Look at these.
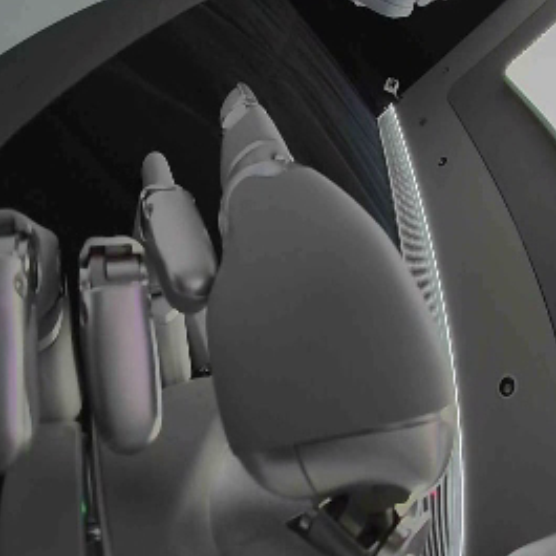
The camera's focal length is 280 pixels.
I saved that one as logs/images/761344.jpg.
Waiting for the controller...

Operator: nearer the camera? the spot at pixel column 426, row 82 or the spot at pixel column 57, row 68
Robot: spot at pixel column 57, row 68
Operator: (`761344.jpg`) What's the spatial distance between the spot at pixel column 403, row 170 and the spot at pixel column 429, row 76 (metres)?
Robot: 1.05
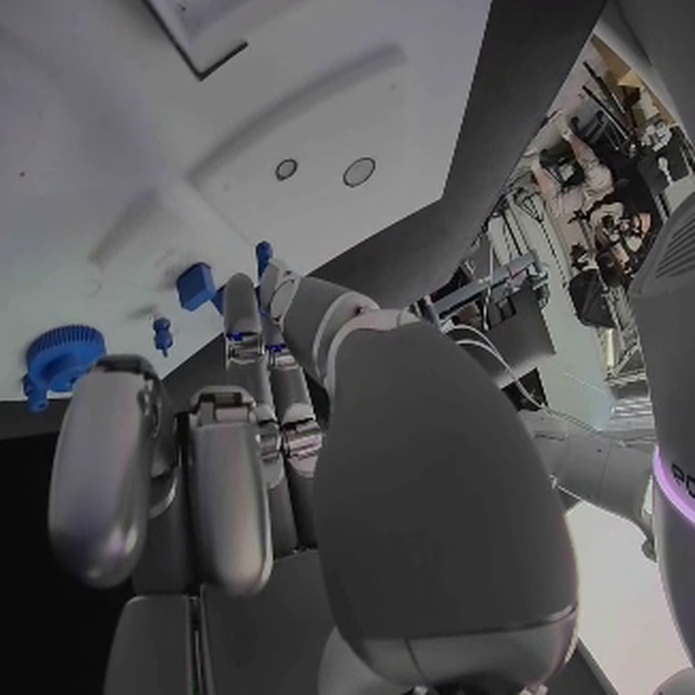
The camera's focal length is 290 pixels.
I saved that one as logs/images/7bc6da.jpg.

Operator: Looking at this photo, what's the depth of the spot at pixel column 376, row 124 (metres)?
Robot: 0.14
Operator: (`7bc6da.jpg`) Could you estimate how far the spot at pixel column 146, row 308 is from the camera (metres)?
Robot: 0.18
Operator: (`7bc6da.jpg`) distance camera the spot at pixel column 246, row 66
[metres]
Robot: 0.09
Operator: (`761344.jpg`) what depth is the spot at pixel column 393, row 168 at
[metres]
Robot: 2.57
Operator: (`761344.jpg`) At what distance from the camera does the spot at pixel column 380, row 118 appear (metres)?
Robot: 2.95
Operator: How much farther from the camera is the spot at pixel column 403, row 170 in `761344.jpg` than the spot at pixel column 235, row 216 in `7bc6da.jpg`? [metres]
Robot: 2.31
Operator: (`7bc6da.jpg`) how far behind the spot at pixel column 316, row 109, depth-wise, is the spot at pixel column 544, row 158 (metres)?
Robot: 1.88
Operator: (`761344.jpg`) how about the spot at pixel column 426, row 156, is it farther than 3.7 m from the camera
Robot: Nope
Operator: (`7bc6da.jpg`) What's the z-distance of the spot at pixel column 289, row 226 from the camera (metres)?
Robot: 0.19
